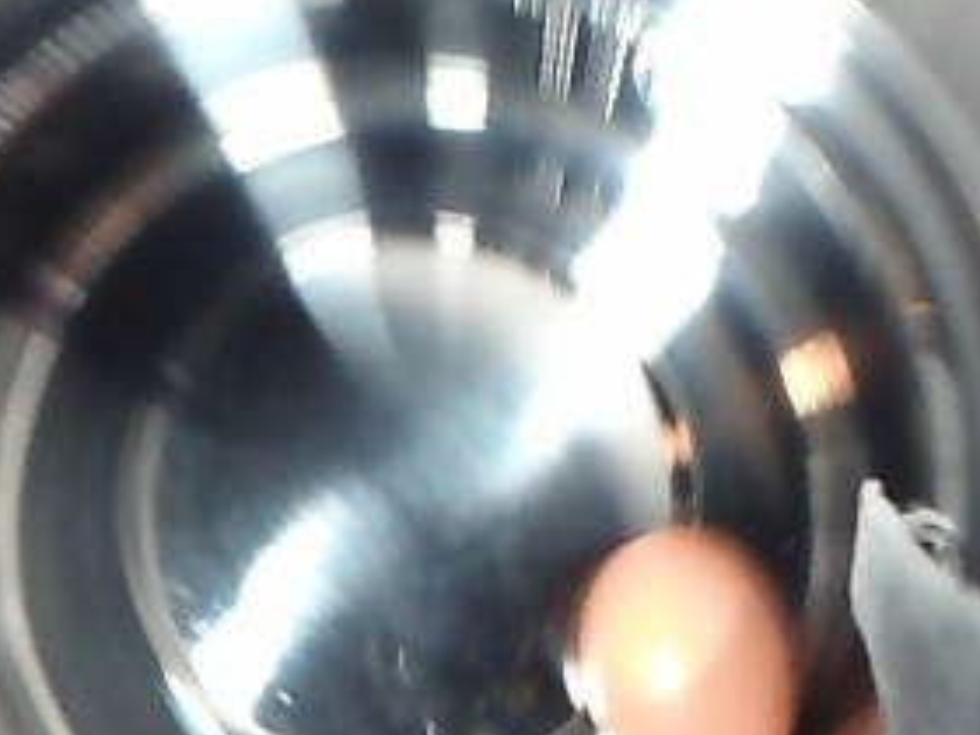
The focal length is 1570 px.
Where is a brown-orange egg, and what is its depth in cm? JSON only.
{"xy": [687, 673], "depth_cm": 31.1}
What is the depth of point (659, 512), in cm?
36.1
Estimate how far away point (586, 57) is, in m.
0.313
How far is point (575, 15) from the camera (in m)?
0.304
